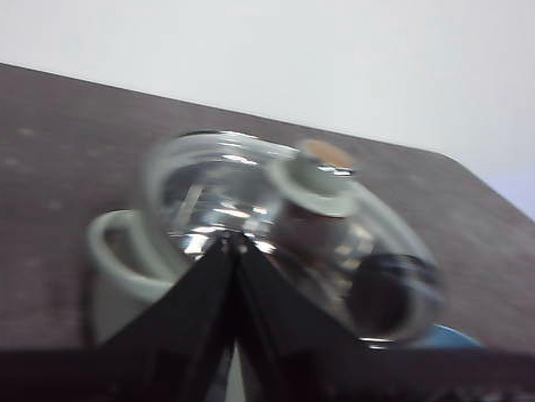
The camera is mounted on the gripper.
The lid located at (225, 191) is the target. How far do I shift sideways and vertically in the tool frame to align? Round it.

It's 1 centimeter left and 13 centimeters down.

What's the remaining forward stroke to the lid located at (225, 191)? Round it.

Estimated 30 centimeters.

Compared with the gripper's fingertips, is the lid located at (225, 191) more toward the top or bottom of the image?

The lid located at (225, 191) is closer to the top edge than the gripper's fingertips.

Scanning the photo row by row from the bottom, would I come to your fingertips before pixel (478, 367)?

No.

